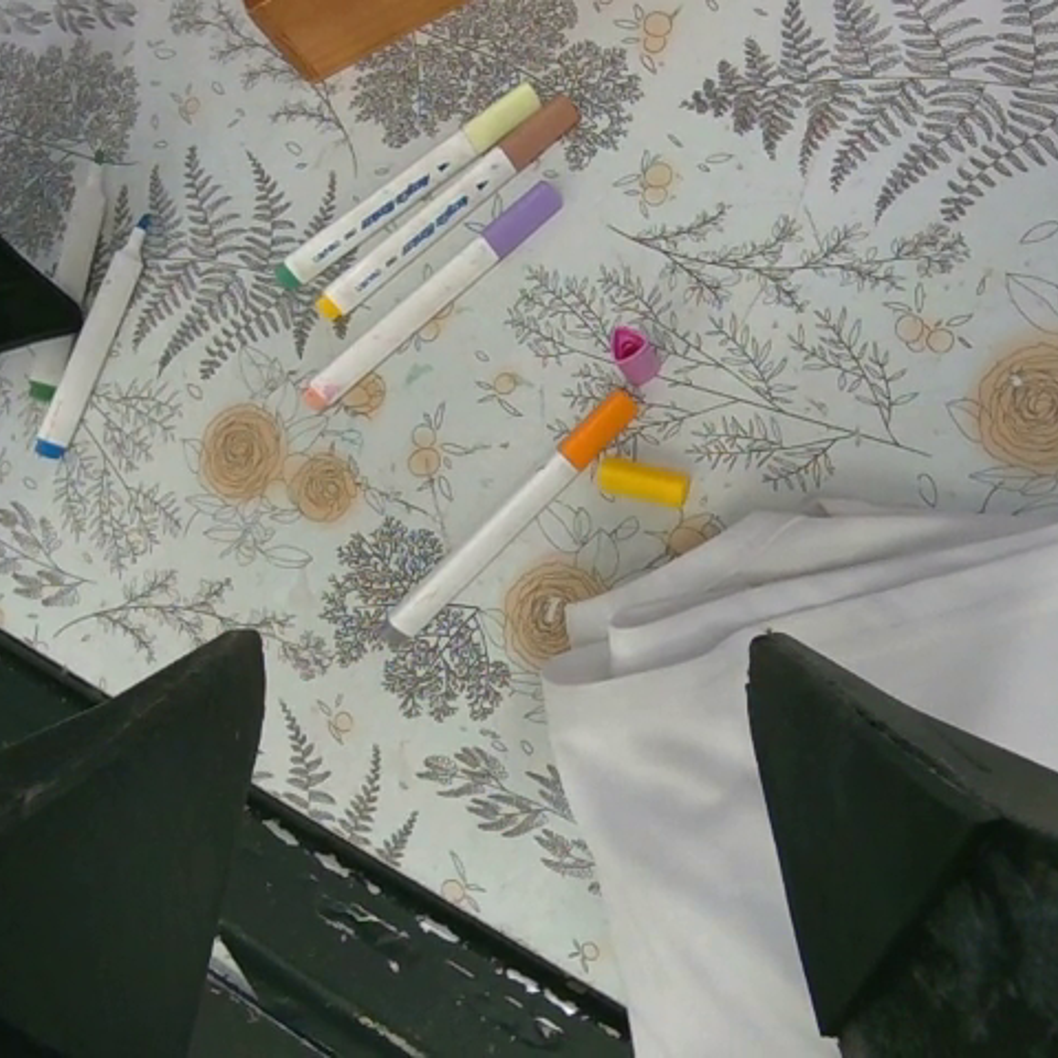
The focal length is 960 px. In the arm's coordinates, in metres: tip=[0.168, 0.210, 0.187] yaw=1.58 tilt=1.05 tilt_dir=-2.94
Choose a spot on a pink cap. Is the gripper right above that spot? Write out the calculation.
Pink cap: pixel (633, 351)
Where the gripper would land: (660, 660)
Offset right in the picture ≈ -0.009 m
Offset up in the picture ≈ 0.102 m
Picture right, in the arm's axes = (cos(yaw), sin(yaw)) = (cos(1.58), sin(1.58)) = (-0.009, 1.000)
Picture up, in the arm's axes = (-sin(yaw), cos(yaw)) = (-1.000, -0.009)
Move = offset right · picture right + offset up · picture up = -0.009 · (-0.009, 1.000) + 0.102 · (-1.000, -0.009) = (-0.102, -0.010) m
Target = tip + move = (0.168, 0.210) + (-0.102, -0.010) = (0.066, 0.200) m
Length of the move = √((-0.102)² + (-0.010)²) = 0.102 m
Lined up (within 0.02 m)? 0.102 ≥ 0.02, so no
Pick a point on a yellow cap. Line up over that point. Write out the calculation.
Yellow cap: pixel (627, 479)
Where the gripper would land: (660, 660)
Offset right in the picture ≈ -0.014 m
Offset up in the picture ≈ 0.061 m
Picture right, in the arm's axes = (cos(yaw), sin(yaw)) = (cos(1.58), sin(1.58)) = (-0.009, 1.000)
Picture up, in the arm's axes = (-sin(yaw), cos(yaw)) = (-1.000, -0.009)
Move = offset right · picture right + offset up · picture up = -0.014 · (-0.009, 1.000) + 0.061 · (-1.000, -0.009) = (-0.061, -0.015) m
Target = tip + move = (0.168, 0.210) + (-0.061, -0.015) = (0.107, 0.195) m
Length of the move = √((-0.061)² + (-0.015)²) = 0.063 m
Lined up to begin with (within 0.02 m)? 0.063 ≥ 0.02, so no
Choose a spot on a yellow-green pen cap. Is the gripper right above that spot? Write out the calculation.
Yellow-green pen cap: pixel (516, 104)
Where the gripper would land: (660, 660)
Offset right in the picture ≈ -0.055 m
Offset up in the picture ≈ 0.208 m
Picture right, in the arm's axes = (cos(yaw), sin(yaw)) = (cos(1.58), sin(1.58)) = (-0.009, 1.000)
Picture up, in the arm's axes = (-sin(yaw), cos(yaw)) = (-1.000, -0.009)
Move = offset right · picture right + offset up · picture up = -0.055 · (-0.009, 1.000) + 0.208 · (-1.000, -0.009) = (-0.208, -0.057) m
Target = tip + move = (0.168, 0.210) + (-0.208, -0.057) = (-0.040, 0.153) m
Length of the move = √((-0.208)² + (-0.057)²) = 0.216 m
Lined up (within 0.02 m)? 0.216 ≥ 0.02, so no
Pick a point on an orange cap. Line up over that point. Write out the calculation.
Orange cap: pixel (587, 439)
Where the gripper would land: (660, 660)
Offset right in the picture ≈ -0.029 m
Offset up in the picture ≈ 0.076 m
Picture right, in the arm's axes = (cos(yaw), sin(yaw)) = (cos(1.58), sin(1.58)) = (-0.009, 1.000)
Picture up, in the arm's axes = (-sin(yaw), cos(yaw)) = (-1.000, -0.009)
Move = offset right · picture right + offset up · picture up = -0.029 · (-0.009, 1.000) + 0.076 · (-1.000, -0.009) = (-0.076, -0.030) m
Target = tip + move = (0.168, 0.210) + (-0.076, -0.030) = (0.092, 0.180) m
Length of the move = √((-0.076)² + (-0.030)²) = 0.082 m
Lined up to begin with (within 0.02 m)? 0.082 ≥ 0.02, so no
